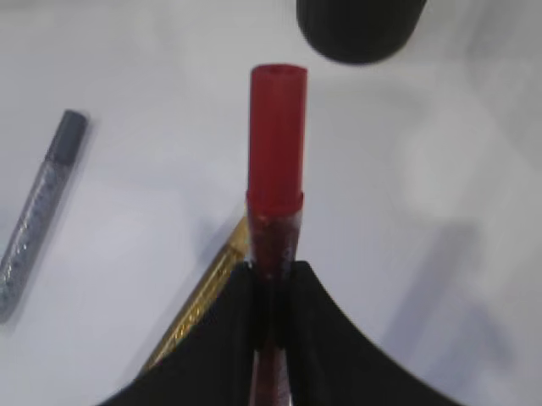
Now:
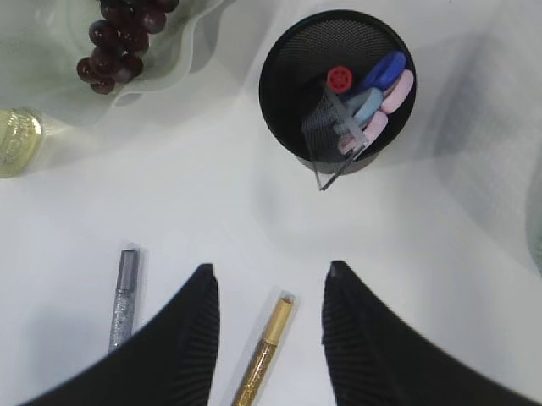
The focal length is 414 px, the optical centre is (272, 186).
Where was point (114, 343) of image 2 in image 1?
[23, 223]
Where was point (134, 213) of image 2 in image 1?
[94, 80]
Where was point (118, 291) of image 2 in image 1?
[49, 157]
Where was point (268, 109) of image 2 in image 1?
out of view
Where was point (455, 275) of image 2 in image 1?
[480, 196]
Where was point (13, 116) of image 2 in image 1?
out of view
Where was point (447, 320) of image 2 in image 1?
[467, 250]
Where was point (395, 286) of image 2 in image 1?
[406, 201]
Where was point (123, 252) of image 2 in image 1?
[66, 114]
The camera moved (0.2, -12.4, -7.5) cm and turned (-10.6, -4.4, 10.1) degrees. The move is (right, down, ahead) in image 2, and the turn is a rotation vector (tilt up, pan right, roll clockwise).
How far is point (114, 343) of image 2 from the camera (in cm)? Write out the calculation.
In image 1: (23, 223)
Lens distortion: small
With the camera's turn undone = (23, 223) rotated by (10.6, 4.4, -10.1) degrees = (69, 185)
Shift in y = 185 - 343 = -158 px
Pixels from centre = 185 - 186 = -1 px
Depth = (focal length * move down - pixels from centre * move ahead) / shift = (414 * (-12.4) - (-1) * (-7.5)) / (-158) = (-5133.6 - 7.5) / (-158) = -5141.1 / (-158) = 32.5 cm
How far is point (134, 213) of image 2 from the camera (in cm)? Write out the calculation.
In image 1: (94, 80)
Lens distortion: small
With the camera's turn undone = (94, 80) rotated by (10.6, 4.4, -10.1) degrees = (98, 31)
Shift in y = 31 - 213 = -182 px
Pixels from centre = 31 - 186 = -155 px
Depth = (focal length * move down - pixels from centre * move ahead) / shift = (414 * (-12.4) - (-155) * (-7.5)) / (-182) = (-5133.6 - 1162.5) / (-182) = -6296.1 / (-182) = 34.6 cm
